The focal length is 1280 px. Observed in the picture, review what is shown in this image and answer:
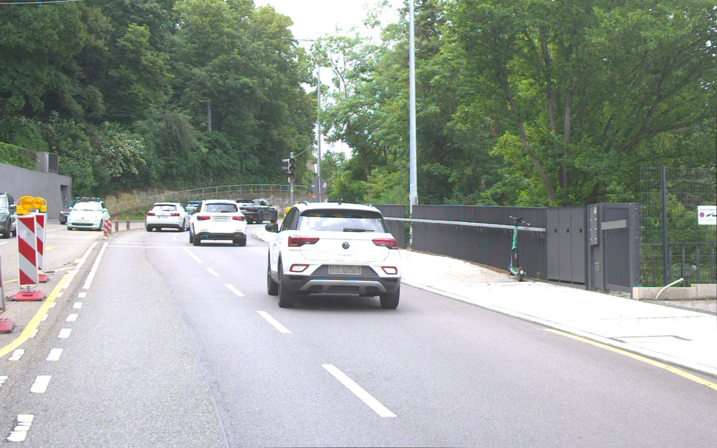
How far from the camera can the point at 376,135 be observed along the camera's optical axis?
6470cm

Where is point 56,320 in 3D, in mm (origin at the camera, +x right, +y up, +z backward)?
(-3746, -1255, -15986)

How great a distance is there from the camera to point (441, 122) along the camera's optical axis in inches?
1789

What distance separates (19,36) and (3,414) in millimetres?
72720

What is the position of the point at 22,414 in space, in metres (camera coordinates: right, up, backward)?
(-2.37, -1.38, -9.09)

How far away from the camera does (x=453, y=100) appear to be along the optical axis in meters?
44.2

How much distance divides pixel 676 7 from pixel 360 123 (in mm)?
41075

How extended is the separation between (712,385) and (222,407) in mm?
4660

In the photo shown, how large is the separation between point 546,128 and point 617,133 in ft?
4.90

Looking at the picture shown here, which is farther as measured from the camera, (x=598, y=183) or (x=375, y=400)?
(x=598, y=183)

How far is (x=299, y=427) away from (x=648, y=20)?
16.6 metres

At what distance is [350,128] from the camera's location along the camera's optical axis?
6260 cm

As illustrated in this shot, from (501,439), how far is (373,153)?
5731 cm

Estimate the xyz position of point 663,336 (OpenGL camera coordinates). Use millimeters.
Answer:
(3693, -1395, -15389)

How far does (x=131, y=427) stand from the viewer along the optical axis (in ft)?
28.9

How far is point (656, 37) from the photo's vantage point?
23.4 meters

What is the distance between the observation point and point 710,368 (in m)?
12.5

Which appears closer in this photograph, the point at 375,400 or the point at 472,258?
the point at 375,400

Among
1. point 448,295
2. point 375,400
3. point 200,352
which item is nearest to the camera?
point 375,400

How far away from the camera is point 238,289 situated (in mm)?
22625

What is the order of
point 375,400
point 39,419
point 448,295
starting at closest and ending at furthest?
point 39,419 < point 375,400 < point 448,295

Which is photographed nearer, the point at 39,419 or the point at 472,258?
the point at 39,419

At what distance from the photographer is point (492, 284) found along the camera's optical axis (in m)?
24.5
